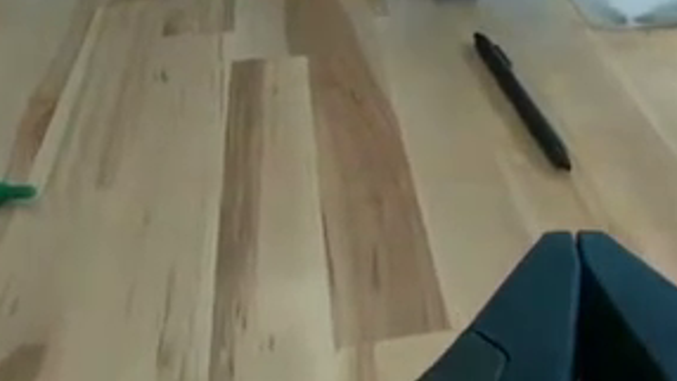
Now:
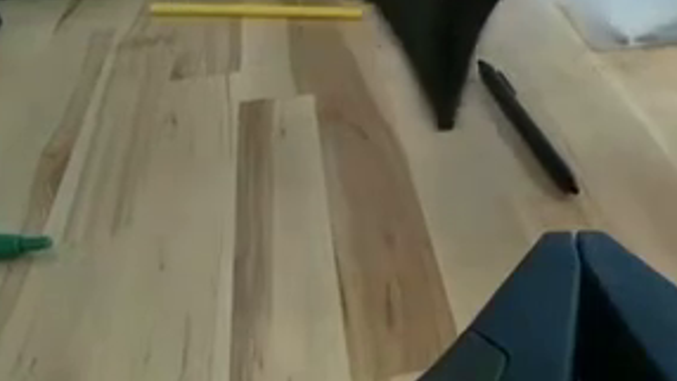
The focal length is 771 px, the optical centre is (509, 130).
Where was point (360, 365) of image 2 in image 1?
[345, 328]
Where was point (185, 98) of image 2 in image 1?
[177, 54]
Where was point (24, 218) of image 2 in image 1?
[8, 166]
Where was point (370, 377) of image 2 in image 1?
[354, 340]
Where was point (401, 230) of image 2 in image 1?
[390, 197]
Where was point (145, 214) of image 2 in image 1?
[132, 168]
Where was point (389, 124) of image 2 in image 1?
[382, 91]
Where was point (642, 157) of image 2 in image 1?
[635, 137]
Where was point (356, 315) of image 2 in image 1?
[341, 279]
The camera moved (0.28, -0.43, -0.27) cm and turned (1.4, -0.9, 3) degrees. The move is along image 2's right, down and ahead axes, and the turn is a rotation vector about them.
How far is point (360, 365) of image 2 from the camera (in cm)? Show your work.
Match in image 1: (345, 328)
Lens distortion: small
Without the rotation = (345, 328) rotated by (-1.4, 0.9, -3) degrees = (368, 356)
Disparity in y = 356 - 365 = -9 px, too small to triangulate
Estimated depth ~ 29.2 cm
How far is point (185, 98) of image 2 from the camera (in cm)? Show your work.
Match in image 1: (177, 54)
Lens distortion: small
Without the rotation = (177, 54) rotated by (-1.4, 0.9, -3) degrees = (189, 90)
Disparity in y = 90 - 98 = -8 px, too small to triangulate
Estimated depth ~ 46.3 cm
